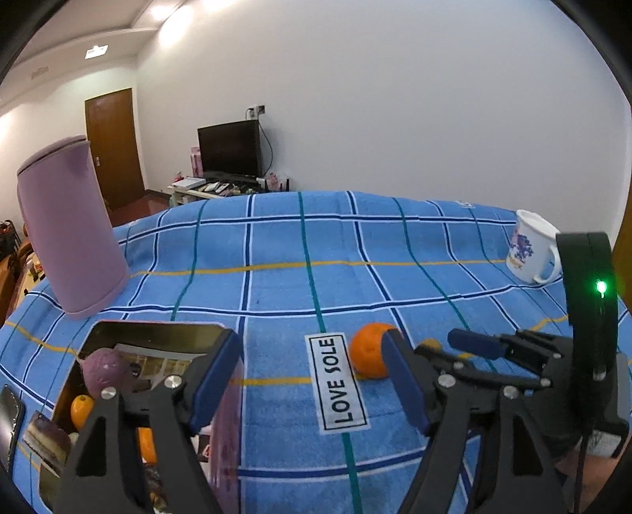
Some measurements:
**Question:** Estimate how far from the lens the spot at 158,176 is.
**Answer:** 293.9 cm

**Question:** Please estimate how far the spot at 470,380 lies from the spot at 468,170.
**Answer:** 127.2 cm

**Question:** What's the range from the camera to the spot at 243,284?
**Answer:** 28.4 cm

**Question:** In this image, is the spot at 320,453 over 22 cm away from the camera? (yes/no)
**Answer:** no

